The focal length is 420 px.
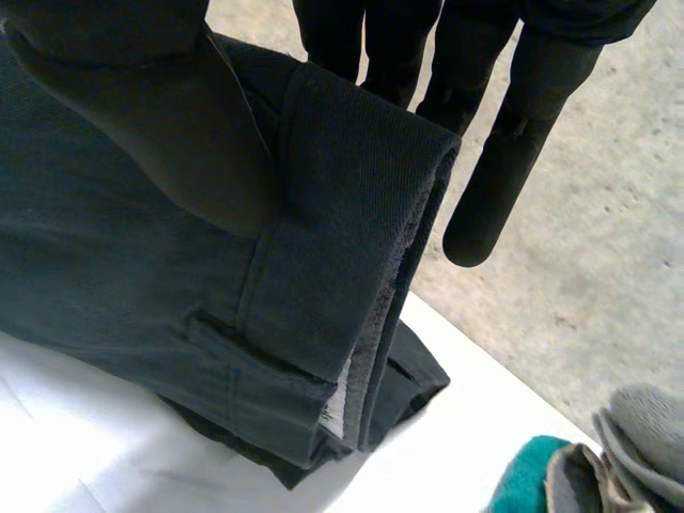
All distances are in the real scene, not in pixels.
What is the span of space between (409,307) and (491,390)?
155mm

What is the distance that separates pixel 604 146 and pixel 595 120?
37 millimetres

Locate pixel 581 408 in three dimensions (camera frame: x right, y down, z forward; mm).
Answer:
(347, 222, 594)

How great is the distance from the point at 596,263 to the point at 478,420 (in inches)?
11.63

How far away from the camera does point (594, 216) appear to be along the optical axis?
56.4 cm

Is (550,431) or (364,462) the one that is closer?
(364,462)

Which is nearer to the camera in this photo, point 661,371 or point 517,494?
point 517,494

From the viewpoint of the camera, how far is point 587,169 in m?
0.562

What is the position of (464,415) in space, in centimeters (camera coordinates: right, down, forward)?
(12.8, 16.4, 42.5)

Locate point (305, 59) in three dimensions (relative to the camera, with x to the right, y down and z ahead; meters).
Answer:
(-0.056, -0.328, 0.710)

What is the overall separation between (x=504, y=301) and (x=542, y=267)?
7.2 centimetres

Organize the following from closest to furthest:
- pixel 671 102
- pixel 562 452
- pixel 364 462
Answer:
1. pixel 364 462
2. pixel 562 452
3. pixel 671 102

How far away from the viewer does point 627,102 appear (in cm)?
53.7

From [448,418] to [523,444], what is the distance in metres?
0.116

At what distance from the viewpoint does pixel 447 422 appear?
392mm

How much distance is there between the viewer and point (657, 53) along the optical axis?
0.520 m

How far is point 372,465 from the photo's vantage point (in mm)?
287

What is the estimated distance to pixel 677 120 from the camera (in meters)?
0.519

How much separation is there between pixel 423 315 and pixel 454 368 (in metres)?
0.112

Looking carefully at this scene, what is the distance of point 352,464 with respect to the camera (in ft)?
0.909

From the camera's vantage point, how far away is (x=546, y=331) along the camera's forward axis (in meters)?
0.602

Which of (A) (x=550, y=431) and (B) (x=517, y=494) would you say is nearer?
(B) (x=517, y=494)

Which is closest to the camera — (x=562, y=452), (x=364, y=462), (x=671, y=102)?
(x=364, y=462)
